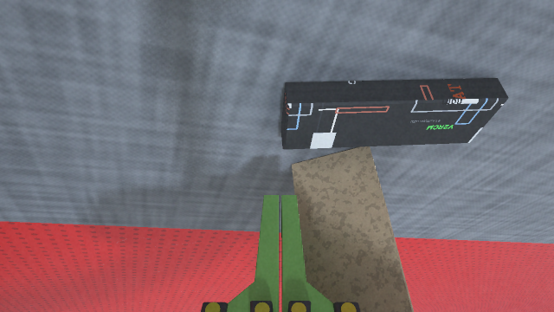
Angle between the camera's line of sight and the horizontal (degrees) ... 32
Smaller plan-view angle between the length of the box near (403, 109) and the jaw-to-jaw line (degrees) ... 3
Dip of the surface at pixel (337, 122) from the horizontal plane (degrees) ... 0
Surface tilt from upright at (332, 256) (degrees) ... 0
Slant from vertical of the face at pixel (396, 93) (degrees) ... 0
